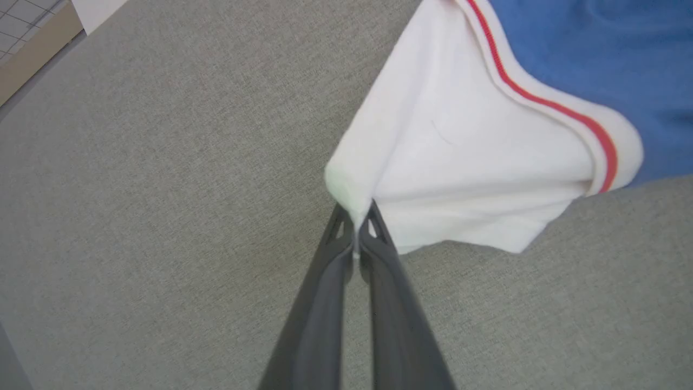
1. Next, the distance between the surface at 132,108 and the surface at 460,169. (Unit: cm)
21.8 centimeters
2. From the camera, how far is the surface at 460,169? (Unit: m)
0.128 meters
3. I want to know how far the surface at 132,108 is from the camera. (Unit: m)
0.181 meters
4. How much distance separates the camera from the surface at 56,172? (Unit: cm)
19.4 centimeters
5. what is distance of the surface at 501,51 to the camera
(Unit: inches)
5.3 inches
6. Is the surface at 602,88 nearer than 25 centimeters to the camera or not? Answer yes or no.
yes
